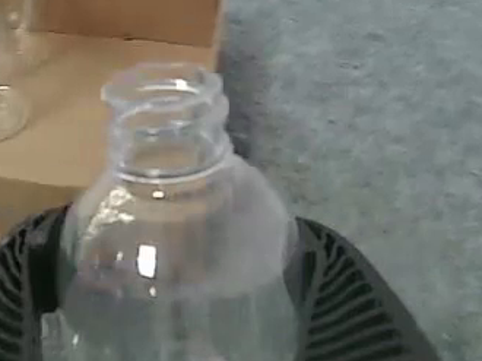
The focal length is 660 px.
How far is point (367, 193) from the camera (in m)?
0.364
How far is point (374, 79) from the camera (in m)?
0.424
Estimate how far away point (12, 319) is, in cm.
9.9
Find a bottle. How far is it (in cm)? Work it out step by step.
Position in the image: (177, 278)
Opposite edges: (60, 255), (295, 255)
Size in the image = 295 − 60 = 235 px
Real size ≈ 4.2 cm
Distance = focal length × real size / size in the image = 660 × 4.2 / 235 = 11.8 cm
